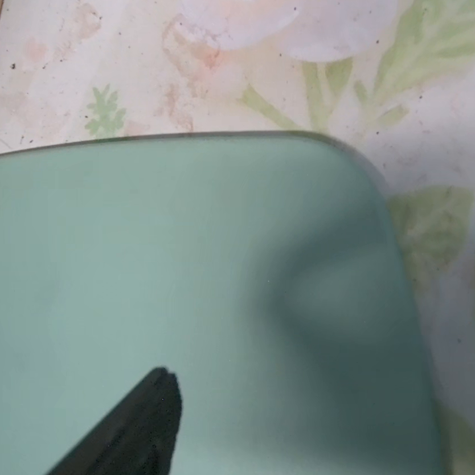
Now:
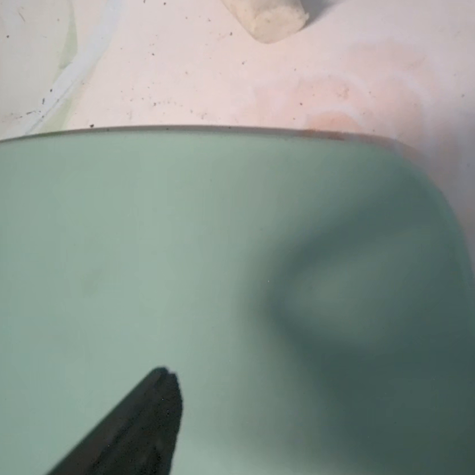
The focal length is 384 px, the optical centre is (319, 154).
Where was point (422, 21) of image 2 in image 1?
out of view
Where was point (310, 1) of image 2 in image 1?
out of view
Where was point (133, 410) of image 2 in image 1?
on the gripper
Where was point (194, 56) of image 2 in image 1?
out of view
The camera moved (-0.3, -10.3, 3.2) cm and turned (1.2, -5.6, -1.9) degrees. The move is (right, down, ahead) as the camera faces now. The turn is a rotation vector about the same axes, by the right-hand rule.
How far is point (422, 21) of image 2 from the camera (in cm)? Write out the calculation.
In image 1: out of view, so can't triangulate
Depth by eye ≈ 12.3 cm
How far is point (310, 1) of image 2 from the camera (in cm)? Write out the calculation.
In image 1: out of view, so can't triangulate
Depth by eye ≈ 14.1 cm
